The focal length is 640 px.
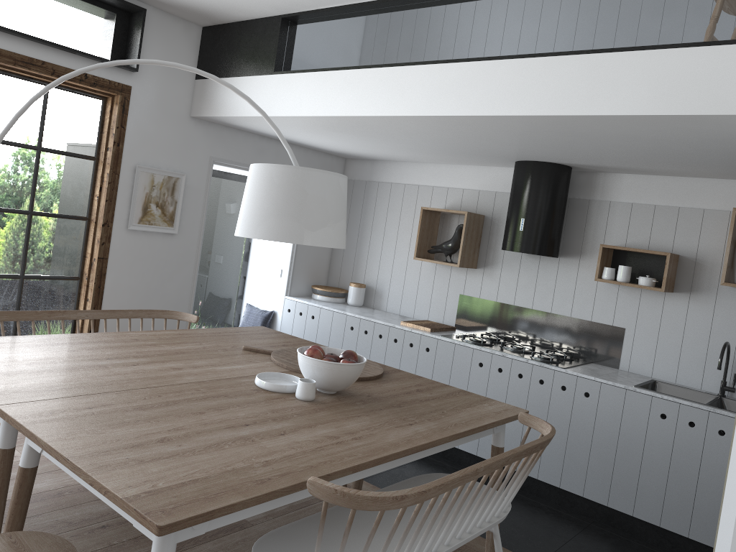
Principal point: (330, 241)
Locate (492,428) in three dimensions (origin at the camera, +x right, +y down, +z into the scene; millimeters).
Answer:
(736, 849, 2885)

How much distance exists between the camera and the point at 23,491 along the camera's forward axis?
2057 millimetres

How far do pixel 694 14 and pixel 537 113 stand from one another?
29.5 inches

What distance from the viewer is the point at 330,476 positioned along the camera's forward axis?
75.1 inches

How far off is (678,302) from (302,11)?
3213mm

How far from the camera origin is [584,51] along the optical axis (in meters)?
2.95

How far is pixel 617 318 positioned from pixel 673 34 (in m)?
2.38

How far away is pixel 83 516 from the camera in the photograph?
2.91 m

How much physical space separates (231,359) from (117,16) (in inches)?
108

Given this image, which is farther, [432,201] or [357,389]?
[432,201]

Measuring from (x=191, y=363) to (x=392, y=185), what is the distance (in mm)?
3402

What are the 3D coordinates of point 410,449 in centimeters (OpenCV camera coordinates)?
(28, 73, 223)

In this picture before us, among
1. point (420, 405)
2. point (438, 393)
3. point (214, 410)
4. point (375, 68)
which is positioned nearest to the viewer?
point (214, 410)

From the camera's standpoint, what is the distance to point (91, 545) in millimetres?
2688

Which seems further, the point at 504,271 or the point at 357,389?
the point at 504,271

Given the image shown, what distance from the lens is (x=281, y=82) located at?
14.0 ft

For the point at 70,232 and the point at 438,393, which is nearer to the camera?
the point at 438,393

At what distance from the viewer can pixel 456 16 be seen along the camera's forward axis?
3504mm

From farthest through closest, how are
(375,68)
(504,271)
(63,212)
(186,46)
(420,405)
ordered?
(504,271), (186,46), (63,212), (375,68), (420,405)

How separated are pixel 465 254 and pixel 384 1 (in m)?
2.21

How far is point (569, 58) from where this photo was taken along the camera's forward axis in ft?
9.83

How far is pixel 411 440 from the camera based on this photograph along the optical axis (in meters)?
2.31

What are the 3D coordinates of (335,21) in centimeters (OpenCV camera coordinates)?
(2, -142, 410)
